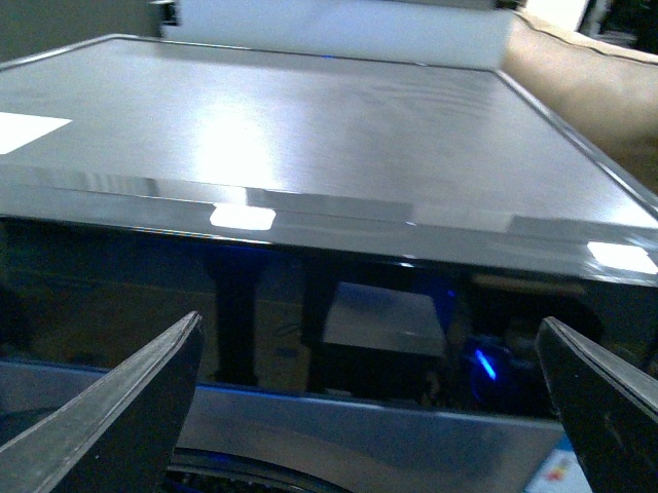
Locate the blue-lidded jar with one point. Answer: I'd need a view that shows the blue-lidded jar, and this one doesn't.
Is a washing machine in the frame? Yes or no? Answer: Yes.
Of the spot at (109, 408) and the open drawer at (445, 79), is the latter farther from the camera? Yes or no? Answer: I don't see any open drawer in this image.
